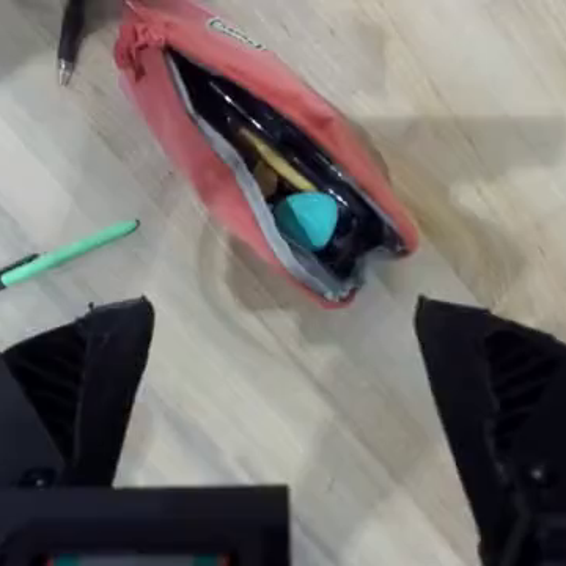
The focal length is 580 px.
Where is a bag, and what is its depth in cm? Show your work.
Position in the image: (220, 158)
Edge pixels: (195, 188), (312, 88)
Apparent size = √((312 − 195)² + (188 − 88)²) = 154 px
True size ≈ 8.9 cm
Depth = focal length × true size / apparent size = 580 × 8.9 / 154 = 33.5 cm
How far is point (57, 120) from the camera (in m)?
0.409
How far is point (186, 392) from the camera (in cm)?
45.3
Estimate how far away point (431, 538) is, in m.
0.470
